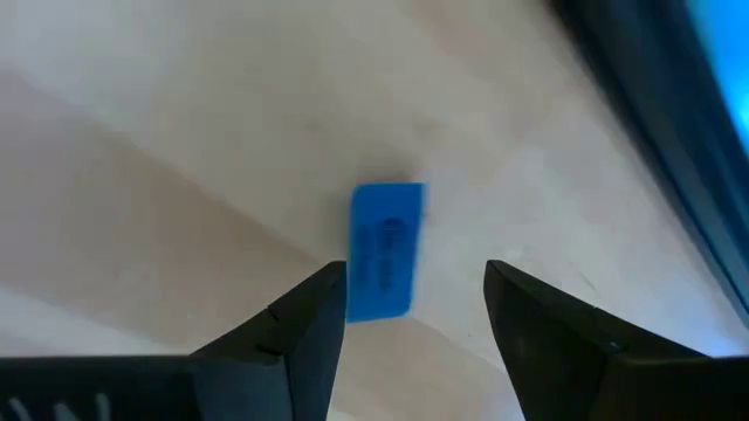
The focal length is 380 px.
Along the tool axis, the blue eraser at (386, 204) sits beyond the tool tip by 0.7 centimetres.
